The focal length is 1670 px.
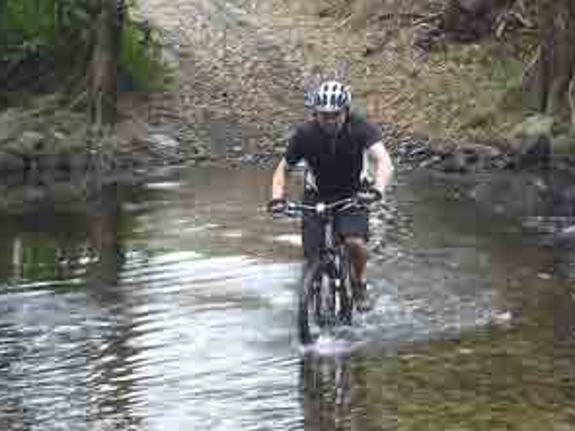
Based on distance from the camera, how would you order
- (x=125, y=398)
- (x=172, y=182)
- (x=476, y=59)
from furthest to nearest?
(x=476, y=59) > (x=172, y=182) > (x=125, y=398)

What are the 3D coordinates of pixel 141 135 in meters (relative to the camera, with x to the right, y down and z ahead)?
(-2.32, -1.27, 26.55)

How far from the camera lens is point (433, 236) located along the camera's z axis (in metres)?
17.8

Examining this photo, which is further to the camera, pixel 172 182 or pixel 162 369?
pixel 172 182

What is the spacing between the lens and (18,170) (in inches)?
996

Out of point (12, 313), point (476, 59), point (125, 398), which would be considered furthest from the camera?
point (476, 59)

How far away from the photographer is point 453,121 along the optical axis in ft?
84.6

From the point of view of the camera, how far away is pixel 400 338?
13.0 m

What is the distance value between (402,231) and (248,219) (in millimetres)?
2200

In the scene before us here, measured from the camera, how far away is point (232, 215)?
65.7 ft

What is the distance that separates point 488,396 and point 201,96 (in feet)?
58.9

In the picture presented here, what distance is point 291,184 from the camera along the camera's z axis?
23.7 m

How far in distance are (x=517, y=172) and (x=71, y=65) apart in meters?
9.51

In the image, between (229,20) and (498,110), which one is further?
(229,20)

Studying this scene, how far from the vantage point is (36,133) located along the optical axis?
2580 cm

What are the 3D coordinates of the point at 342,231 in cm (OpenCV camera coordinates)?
(41, 12, 1260)

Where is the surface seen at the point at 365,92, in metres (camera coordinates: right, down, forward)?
(1.32, -2.08, 28.29)

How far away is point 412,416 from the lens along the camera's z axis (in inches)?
420

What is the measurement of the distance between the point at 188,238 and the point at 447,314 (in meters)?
5.27

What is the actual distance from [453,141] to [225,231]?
663cm

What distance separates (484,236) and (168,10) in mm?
16748

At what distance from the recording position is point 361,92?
28.3m

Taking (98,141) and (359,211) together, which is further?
(98,141)
